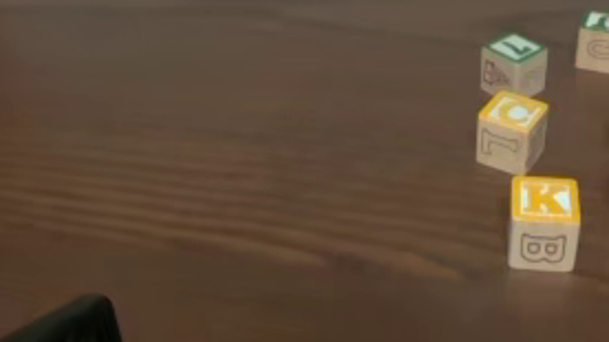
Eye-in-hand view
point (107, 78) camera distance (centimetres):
49.2
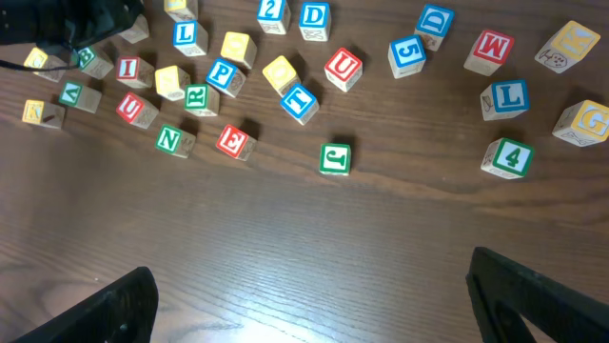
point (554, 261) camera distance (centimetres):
29.9
